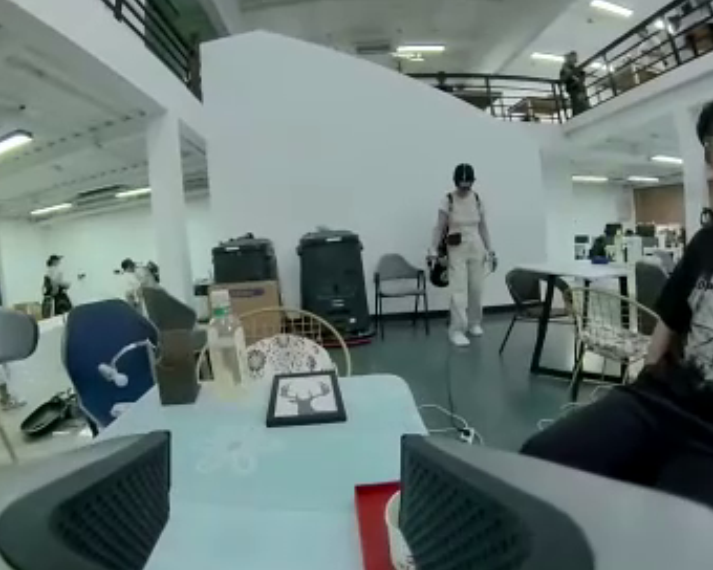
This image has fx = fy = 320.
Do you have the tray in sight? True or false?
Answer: true
